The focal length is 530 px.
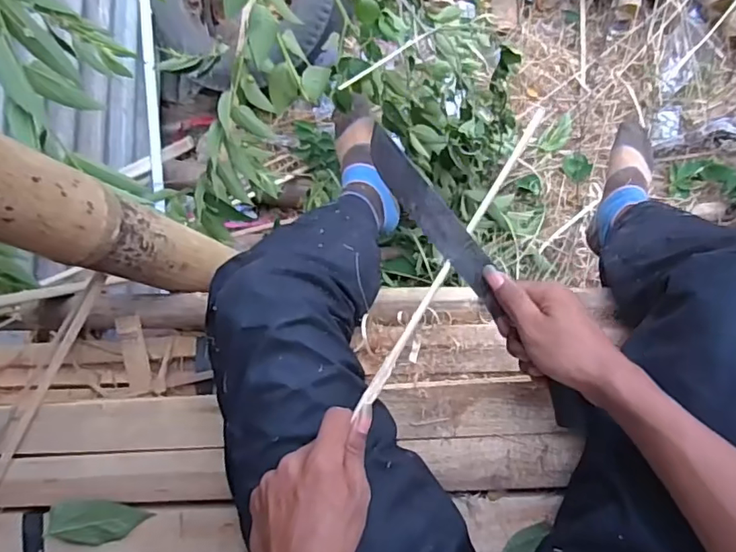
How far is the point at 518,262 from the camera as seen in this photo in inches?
44.95

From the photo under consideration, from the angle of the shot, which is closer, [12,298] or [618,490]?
[618,490]

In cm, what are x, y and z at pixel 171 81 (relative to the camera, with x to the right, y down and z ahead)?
(-54.1, -54.3, 163.8)

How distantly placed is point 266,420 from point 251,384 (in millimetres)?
32

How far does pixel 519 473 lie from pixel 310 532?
21.0cm

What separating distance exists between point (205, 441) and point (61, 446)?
152 millimetres

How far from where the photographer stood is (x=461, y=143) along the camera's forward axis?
3.123 feet

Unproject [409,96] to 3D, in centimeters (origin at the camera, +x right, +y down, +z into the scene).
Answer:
(6.9, -27.9, 85.1)

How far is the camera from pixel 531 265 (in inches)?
45.30

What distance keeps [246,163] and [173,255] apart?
28.9cm

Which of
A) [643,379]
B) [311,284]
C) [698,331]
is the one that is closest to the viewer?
[643,379]

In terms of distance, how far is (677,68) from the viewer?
120.7 cm

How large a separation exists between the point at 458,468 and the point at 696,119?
1.140 metres

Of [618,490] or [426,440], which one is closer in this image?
[618,490]

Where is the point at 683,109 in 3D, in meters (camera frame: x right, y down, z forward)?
(0.759, -0.401, 1.215)

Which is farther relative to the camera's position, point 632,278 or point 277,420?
point 632,278

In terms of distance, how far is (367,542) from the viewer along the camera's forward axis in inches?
16.13

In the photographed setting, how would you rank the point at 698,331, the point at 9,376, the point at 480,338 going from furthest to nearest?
1. the point at 9,376
2. the point at 480,338
3. the point at 698,331

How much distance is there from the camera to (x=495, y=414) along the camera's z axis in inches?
18.74

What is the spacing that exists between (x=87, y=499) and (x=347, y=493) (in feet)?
1.131

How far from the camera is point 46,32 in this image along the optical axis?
0.607 m

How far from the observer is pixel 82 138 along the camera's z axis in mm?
1353

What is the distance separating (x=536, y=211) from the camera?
3.995ft
